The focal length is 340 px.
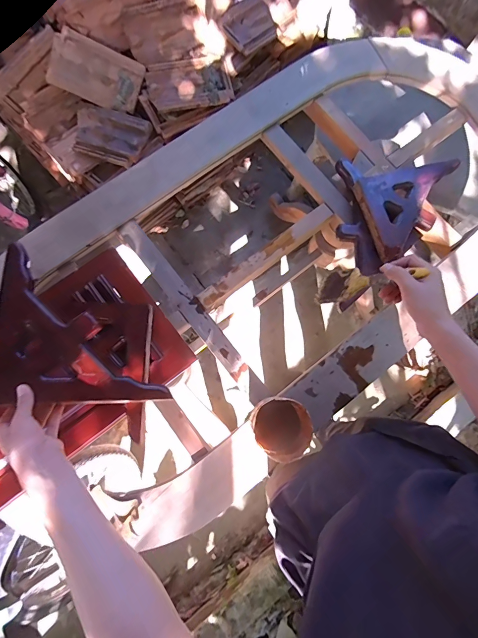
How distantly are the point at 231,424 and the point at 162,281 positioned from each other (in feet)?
2.851

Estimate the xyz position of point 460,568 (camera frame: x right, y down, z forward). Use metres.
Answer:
(0.144, 0.162, 0.222)

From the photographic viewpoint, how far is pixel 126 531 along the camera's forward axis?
708 mm

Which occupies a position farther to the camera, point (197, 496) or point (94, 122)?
point (94, 122)

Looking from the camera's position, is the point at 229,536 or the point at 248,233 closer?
the point at 229,536

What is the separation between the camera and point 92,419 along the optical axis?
0.769 metres

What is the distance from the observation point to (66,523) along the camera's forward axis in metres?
0.423

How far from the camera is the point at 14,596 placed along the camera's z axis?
34.43 inches

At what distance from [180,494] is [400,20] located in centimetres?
247.4

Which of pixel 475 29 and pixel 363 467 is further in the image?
pixel 475 29

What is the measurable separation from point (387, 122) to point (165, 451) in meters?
1.594

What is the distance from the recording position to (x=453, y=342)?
48.8cm

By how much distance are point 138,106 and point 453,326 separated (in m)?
1.370

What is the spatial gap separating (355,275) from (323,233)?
0.691 m

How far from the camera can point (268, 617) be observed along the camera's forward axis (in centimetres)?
131.4

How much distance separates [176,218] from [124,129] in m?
0.472

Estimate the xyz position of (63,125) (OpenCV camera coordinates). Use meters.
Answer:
(-0.671, -0.738, 1.308)

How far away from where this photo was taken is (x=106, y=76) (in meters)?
1.269

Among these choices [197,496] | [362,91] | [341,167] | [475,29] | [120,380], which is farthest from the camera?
[475,29]

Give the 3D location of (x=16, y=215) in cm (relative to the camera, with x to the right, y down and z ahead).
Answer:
(-88.4, -41.1, 136.2)

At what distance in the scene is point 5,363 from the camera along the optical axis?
0.554m

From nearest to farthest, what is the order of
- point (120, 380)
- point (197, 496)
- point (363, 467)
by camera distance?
1. point (363, 467)
2. point (120, 380)
3. point (197, 496)

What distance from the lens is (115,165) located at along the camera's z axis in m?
1.276
